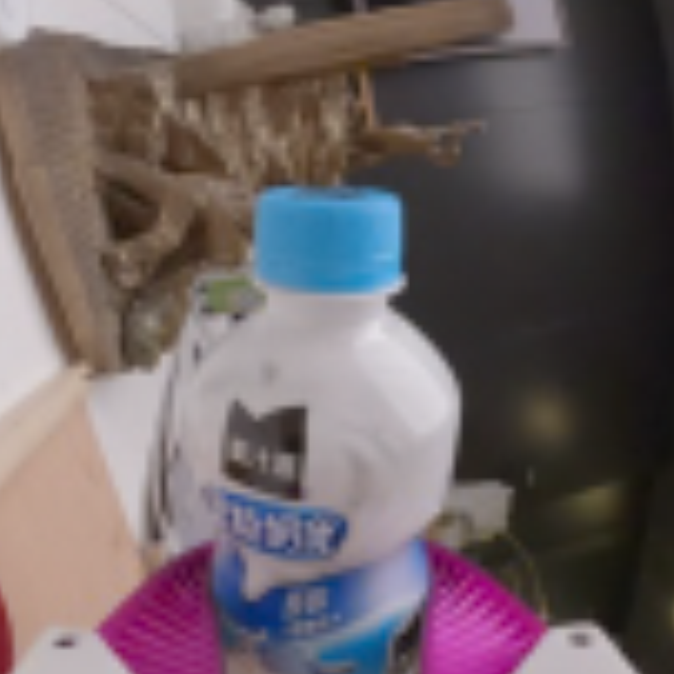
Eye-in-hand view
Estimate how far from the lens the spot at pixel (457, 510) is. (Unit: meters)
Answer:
2.428 meters.
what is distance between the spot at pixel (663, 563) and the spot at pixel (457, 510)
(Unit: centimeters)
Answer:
210.2 centimeters.
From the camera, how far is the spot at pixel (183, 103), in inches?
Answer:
17.3 inches.
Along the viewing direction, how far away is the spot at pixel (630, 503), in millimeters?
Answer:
3307 millimeters.
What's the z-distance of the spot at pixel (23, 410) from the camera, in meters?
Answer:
0.301 meters.
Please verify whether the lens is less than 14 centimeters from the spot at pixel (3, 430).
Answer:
No.
